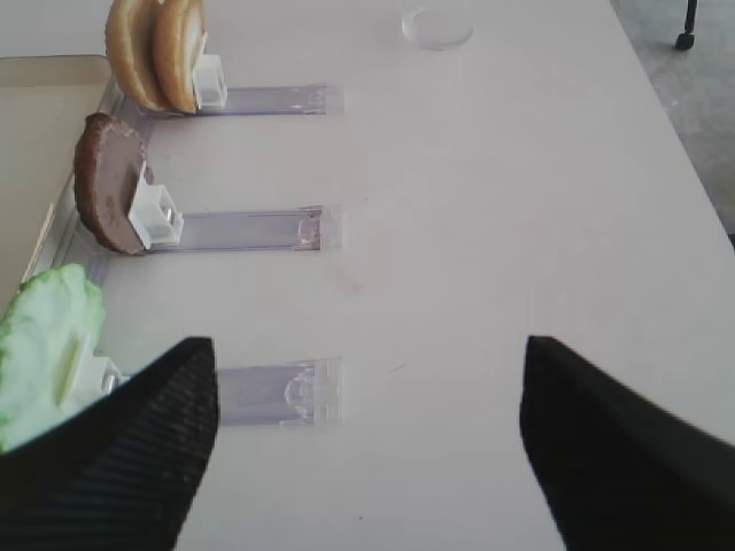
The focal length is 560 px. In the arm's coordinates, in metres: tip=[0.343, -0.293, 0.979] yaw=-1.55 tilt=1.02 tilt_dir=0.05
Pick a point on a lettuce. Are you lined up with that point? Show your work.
Lettuce: pixel (40, 351)
Spot straight below the gripper: (382, 548)
Gap right in the picture ~ -0.161 m
Gap up in the picture ~ 0.072 m
Picture right, in the arm's axes = (cos(yaw), sin(yaw)) = (cos(-1.55), sin(-1.55)) = (0.021, -1.000)
Picture up, in the arm's axes = (-sin(yaw), cos(yaw)) = (1.000, 0.021)
Move = gap right * picture right + gap up * picture up = -0.161 * (0.021, -1.000) + 0.072 * (1.000, 0.021) = (0.069, 0.163) m
New position = tip + move = (0.343, -0.293) + (0.069, 0.163) = (0.412, -0.130) m
Length of the move = sqrt(0.069**2 + 0.163**2) = 0.177 m
Lined up (within 0.02 m)? 0.177 >= 0.02, so no
